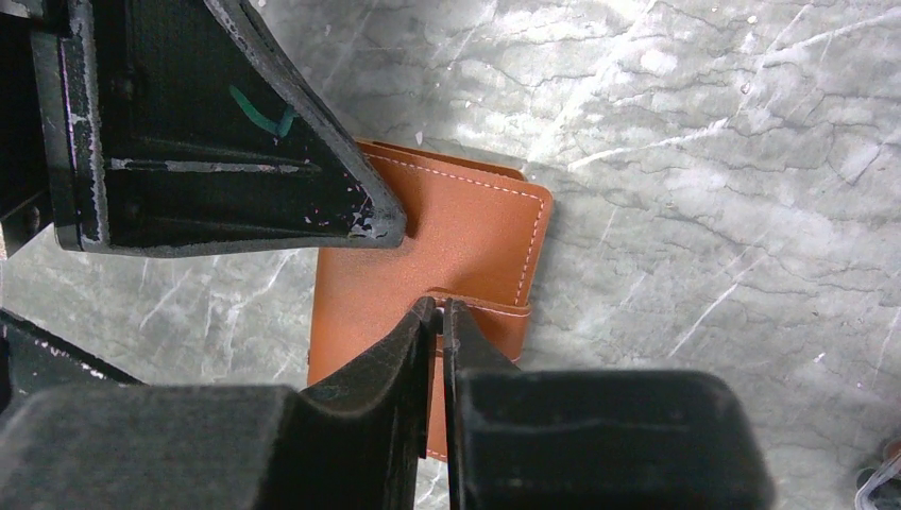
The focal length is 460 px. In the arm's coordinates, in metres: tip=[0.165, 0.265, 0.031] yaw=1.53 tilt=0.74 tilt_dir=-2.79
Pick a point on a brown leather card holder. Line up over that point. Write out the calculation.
Brown leather card holder: at (464, 259)
Going straight down, the gripper lands at: (465, 290)
Gap right in the image ≈ 0.004 m
Gap up in the image ≈ 0.014 m
Image right, in the arm's axes = (cos(yaw), sin(yaw)) = (cos(1.53), sin(1.53)) = (0.041, 0.999)
Image up, in the arm's axes = (-sin(yaw), cos(yaw)) = (-0.999, 0.041)
Move = gap right × image right + gap up × image up = 0.004 × (0.041, 0.999) + 0.014 × (-0.999, 0.041) = (-0.014, 0.005) m
New position = tip + move = (0.165, 0.265) + (-0.014, 0.005) = (0.151, 0.270) m
Distance to move = √((-0.014)² + 0.005²) = 0.015 m
Lined up before the move (within 0.02 m)? 0.015 < 0.02, so yes
